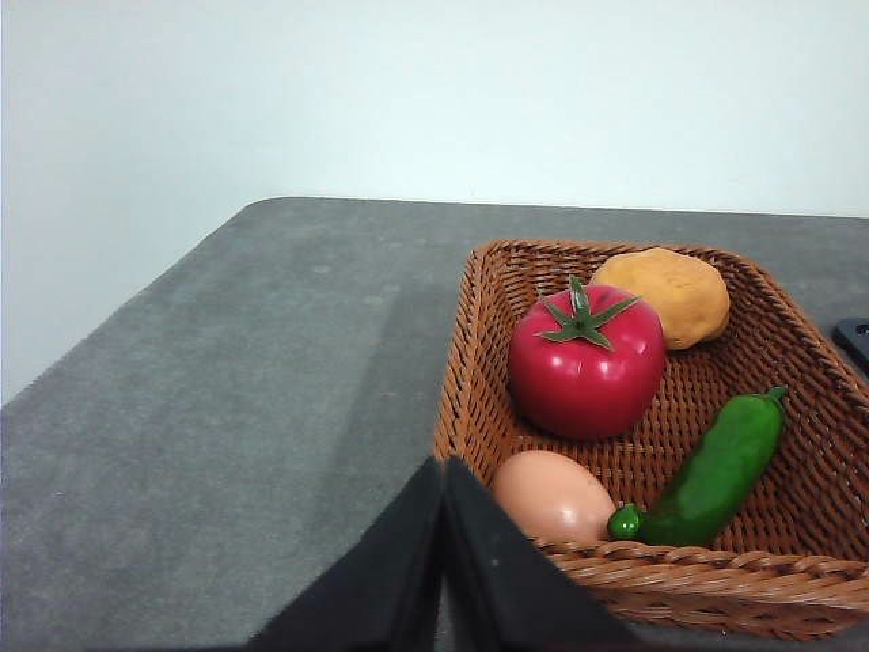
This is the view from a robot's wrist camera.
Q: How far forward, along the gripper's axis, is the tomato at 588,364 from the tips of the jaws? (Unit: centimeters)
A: 16.9 centimeters
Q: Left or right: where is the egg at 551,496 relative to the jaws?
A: right
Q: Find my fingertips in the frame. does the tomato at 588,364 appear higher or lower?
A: higher
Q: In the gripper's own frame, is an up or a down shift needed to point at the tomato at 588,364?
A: down
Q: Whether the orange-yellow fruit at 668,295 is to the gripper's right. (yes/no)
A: yes
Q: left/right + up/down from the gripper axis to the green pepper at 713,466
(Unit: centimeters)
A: 11.7 centimeters right; 8.2 centimeters down
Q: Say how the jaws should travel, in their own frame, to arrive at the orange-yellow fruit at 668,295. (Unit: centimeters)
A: 13.6 centimeters right; 4.3 centimeters down; 25.5 centimeters forward
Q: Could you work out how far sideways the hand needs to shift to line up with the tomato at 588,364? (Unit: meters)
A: 0.069 meters right
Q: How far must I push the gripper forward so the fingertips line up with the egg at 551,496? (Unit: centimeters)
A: 10.0 centimeters
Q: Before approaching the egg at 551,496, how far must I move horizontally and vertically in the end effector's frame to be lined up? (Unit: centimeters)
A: 4.1 centimeters right; 7.8 centimeters down
